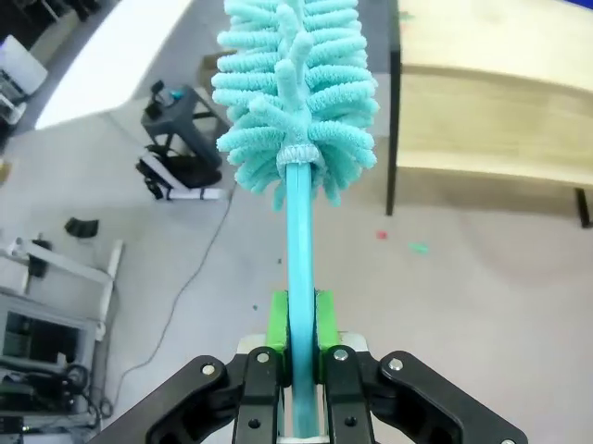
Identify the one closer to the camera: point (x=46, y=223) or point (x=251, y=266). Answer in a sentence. I'd say point (x=251, y=266).
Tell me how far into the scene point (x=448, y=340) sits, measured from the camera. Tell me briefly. Estimated at 1.6 feet.
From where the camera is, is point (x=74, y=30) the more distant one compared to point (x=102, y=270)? yes
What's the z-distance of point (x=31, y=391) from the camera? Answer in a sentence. Point (x=31, y=391) sits about 3.8 feet away.
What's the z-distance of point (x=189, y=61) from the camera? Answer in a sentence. I'd say 7.1 feet.
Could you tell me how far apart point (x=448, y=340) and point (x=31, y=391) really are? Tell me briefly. Estimated: 6.0 feet.
